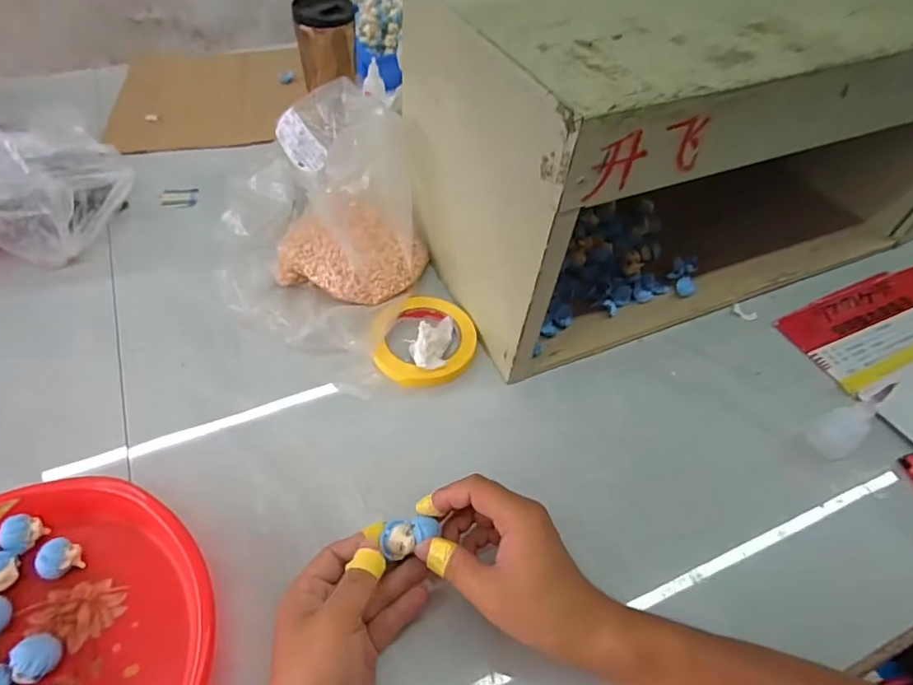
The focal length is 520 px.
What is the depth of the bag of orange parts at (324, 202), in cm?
59.0
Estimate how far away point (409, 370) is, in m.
0.540
